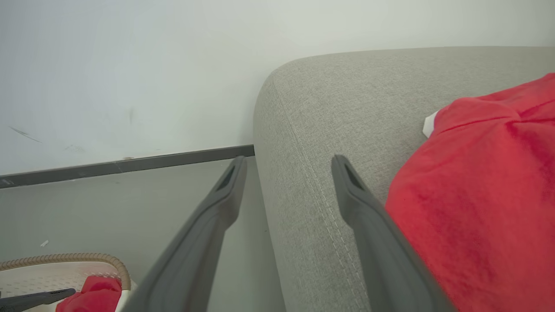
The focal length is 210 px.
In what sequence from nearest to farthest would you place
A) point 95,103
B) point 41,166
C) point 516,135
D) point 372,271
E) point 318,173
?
point 372,271, point 516,135, point 318,173, point 95,103, point 41,166

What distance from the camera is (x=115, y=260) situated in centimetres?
30.1

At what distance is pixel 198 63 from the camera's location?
1.417ft

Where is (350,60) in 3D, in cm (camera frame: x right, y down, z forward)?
(10.8, -13.9, 31.9)

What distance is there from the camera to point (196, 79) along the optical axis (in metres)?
0.455

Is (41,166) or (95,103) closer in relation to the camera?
(95,103)

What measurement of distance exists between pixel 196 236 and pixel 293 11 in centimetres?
44.1

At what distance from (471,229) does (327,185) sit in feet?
0.342

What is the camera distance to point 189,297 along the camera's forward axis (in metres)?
0.054

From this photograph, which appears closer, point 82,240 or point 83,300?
point 83,300

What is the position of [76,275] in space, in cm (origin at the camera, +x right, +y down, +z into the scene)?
(-33.1, 20.0, 33.0)

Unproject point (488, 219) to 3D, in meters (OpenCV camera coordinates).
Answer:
(0.094, 0.029, 0.092)

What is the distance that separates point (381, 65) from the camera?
29.5 cm

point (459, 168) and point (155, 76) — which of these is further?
point (155, 76)

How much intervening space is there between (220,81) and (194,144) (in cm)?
20.7

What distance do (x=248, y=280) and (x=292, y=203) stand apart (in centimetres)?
29.9

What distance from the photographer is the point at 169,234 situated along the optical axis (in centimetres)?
48.4

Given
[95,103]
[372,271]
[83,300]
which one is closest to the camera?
[372,271]

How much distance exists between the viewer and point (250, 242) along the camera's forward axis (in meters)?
0.478

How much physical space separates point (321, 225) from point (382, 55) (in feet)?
0.971

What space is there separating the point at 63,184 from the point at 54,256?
388mm

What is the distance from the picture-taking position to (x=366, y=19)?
0.425 meters

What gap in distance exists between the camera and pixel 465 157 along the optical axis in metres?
0.112
